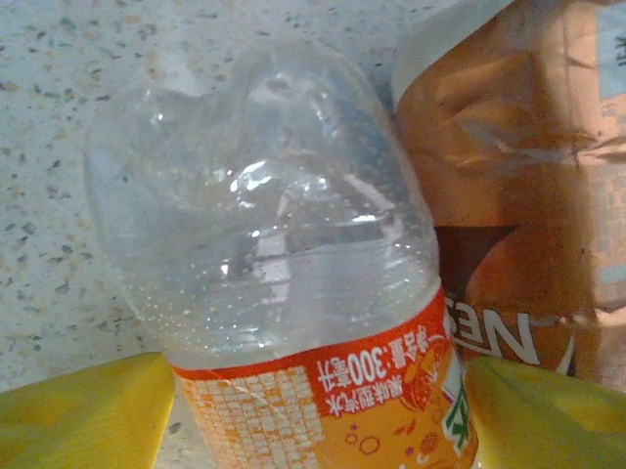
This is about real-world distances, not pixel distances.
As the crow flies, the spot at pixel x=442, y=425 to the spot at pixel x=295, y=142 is 7.5 cm.
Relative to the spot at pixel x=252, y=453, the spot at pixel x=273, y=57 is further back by 3.6 cm.
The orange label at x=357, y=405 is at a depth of 7.1 cm.
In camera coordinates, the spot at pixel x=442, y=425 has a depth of 7.6 cm.
